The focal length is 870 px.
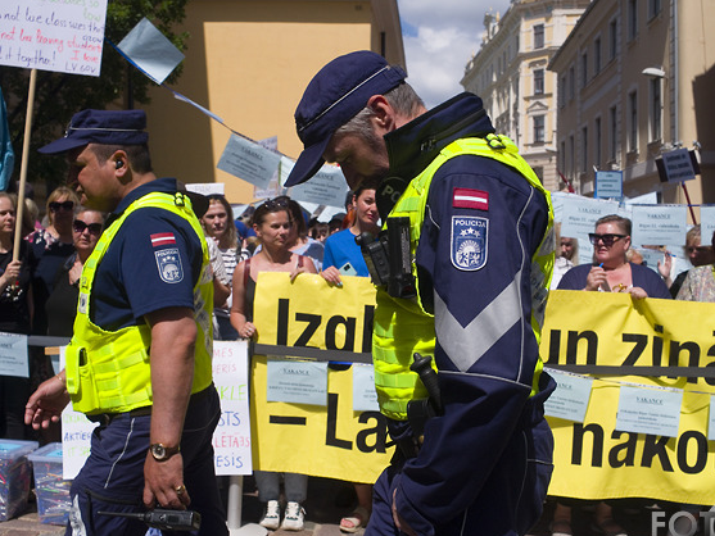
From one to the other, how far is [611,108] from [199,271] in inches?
1348

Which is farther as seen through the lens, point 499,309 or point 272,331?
point 272,331

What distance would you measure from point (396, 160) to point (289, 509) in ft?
12.3

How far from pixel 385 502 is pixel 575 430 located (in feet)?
10.4

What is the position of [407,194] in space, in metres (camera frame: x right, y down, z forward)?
(0.12, -0.17, 2.05)

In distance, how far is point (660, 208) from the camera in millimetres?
7974

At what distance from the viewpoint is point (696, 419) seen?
5148 millimetres

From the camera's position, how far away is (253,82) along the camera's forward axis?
24516mm

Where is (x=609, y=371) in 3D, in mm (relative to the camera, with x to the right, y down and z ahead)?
(1499, 616, 5153)

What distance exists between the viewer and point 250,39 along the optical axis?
2451 centimetres

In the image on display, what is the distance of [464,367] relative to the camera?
1.77 m

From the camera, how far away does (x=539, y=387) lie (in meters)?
2.20

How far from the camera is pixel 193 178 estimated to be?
25169 mm

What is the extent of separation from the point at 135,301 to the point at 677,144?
23.8 metres

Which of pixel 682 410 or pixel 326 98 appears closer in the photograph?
pixel 326 98

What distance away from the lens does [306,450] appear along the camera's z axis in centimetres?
535

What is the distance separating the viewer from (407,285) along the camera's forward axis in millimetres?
1993

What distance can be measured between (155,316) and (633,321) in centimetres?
341

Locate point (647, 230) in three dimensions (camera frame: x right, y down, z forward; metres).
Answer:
(2.69, -0.35, 8.02)

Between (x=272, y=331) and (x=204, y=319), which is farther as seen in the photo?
(x=272, y=331)

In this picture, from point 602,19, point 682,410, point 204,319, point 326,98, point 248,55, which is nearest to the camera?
point 326,98

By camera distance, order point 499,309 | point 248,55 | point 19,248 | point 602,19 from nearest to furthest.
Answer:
point 499,309 → point 19,248 → point 248,55 → point 602,19

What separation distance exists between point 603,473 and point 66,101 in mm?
16487
